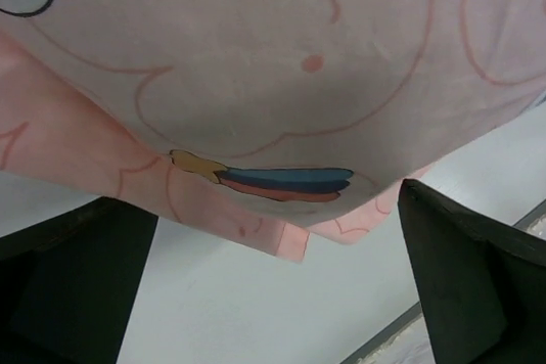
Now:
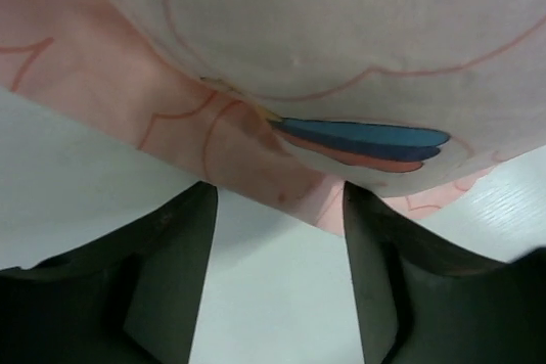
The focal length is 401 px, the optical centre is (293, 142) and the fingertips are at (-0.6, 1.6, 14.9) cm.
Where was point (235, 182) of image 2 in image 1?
[200, 221]
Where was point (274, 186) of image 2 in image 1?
[233, 222]
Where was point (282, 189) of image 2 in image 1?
[241, 224]
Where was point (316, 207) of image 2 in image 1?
[272, 238]
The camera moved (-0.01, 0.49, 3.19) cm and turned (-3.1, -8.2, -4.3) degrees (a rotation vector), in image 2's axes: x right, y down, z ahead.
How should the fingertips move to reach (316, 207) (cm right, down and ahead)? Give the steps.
In image 1: (272, 238)
Lens distortion: small
Corrected for the turn = (272, 238) rotated by (3.1, 8.2, 4.3) degrees = (323, 216)
Shift in y = 216 - 207 = 9 px, too small to triangulate
Depth by eye ≈ 16.1 cm
Right of the camera = (x - centre x) · depth / focal length = (316 - 293) · 16.1 / 401 = 0.9 cm
Down from the camera = (y - centre y) · depth / focal length = (207 - 142) · 16.1 / 401 = 2.6 cm
From the fingertips = (right, down, depth) - fingertips = (0.9, 2.6, 16.1) - (-0.6, 1.6, 14.9) = (1.5, 1.0, 1.2) cm
Between the fingers? maybe
